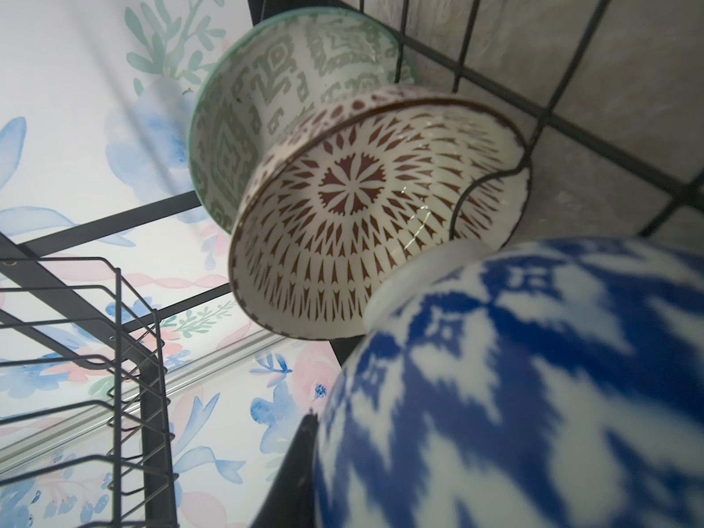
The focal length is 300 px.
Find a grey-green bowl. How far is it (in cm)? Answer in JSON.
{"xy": [258, 86], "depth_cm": 12.1}
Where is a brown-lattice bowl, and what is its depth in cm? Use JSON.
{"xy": [364, 202], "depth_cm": 15.0}
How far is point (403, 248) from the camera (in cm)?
15.8
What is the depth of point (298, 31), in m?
0.113
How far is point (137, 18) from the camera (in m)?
0.236
